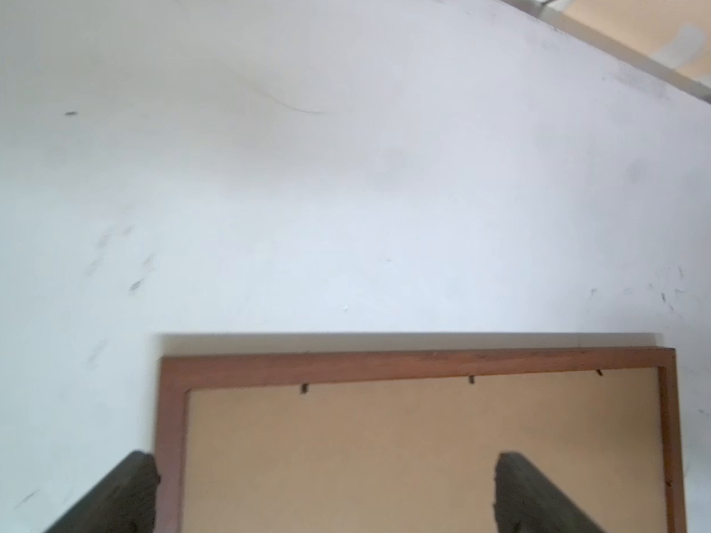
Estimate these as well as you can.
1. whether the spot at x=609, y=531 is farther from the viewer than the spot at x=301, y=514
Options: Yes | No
Yes
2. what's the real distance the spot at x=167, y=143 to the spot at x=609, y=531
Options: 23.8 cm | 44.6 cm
44.6 cm
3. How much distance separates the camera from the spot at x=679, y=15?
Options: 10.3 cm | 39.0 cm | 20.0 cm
39.0 cm
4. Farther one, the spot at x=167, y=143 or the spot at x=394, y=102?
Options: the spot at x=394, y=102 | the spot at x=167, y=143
the spot at x=394, y=102
